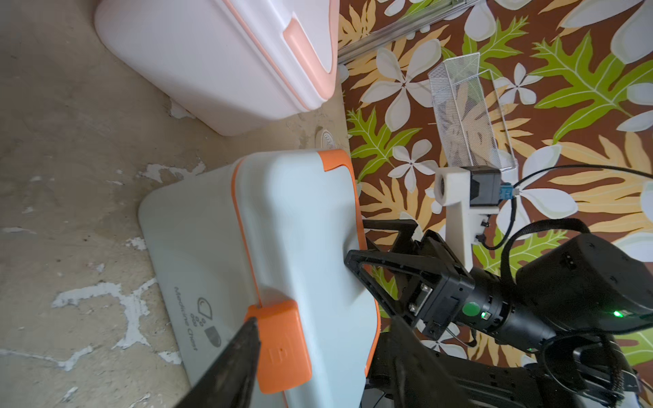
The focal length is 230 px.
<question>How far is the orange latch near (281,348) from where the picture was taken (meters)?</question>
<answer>0.135</answer>
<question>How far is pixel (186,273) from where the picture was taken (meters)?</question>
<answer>0.182</answer>
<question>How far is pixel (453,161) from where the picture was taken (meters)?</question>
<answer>0.646</answer>
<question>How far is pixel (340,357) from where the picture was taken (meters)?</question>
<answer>0.175</answer>
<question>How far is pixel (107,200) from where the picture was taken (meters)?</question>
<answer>0.185</answer>
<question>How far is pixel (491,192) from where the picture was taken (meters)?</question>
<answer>0.198</answer>
